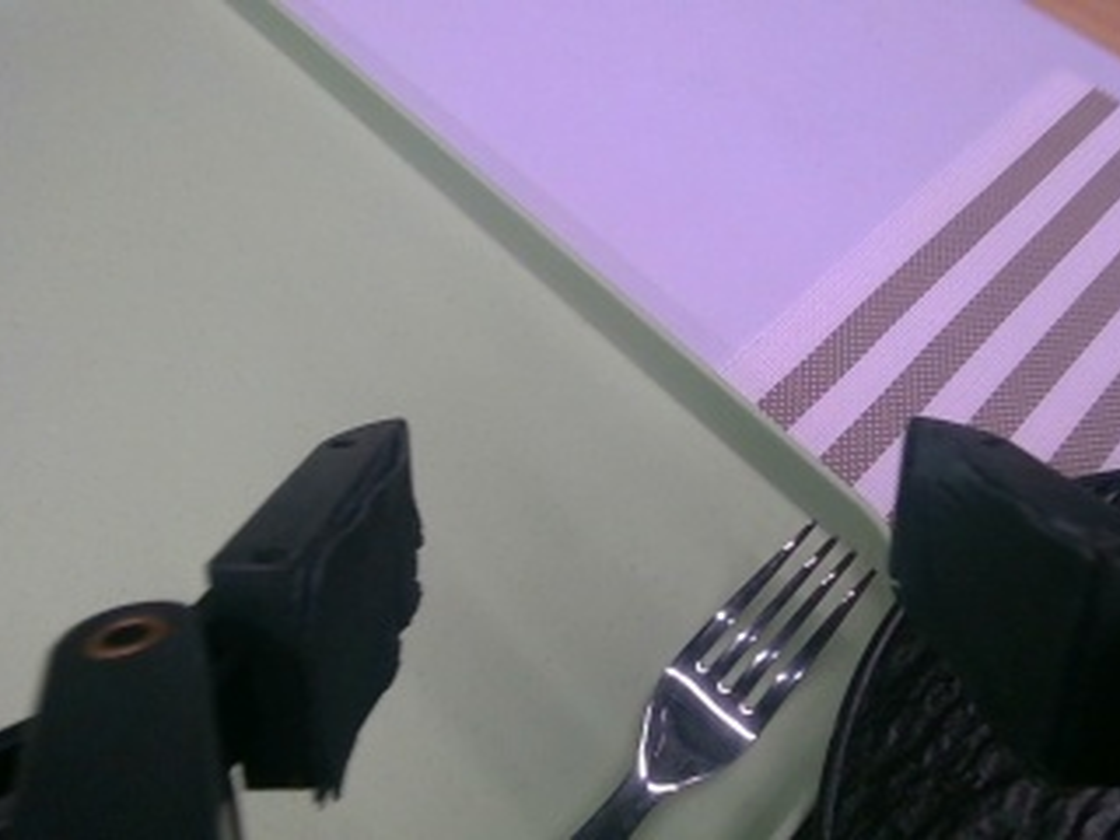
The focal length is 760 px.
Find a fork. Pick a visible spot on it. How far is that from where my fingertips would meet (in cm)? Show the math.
Where the fingertips would meet: pixel (647, 463), depth: about 11.2 cm
Fork: pixel (726, 684), depth: about 17.5 cm
Ahead = object depth - fingertip depth = 17.5 - 11.2 = 6.3 cm
Right of the fingertips: about 2.3 cm
Down from the fingertips: about 5.5 cm
Distance = sqrt(ahead^2 + right^2 + down^2) = sqrt(6.3^2 + 2.3^2 + 5.5^2) = 8.7 cm
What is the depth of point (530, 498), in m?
0.194
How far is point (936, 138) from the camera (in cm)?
27.3
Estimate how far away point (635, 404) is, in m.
0.208
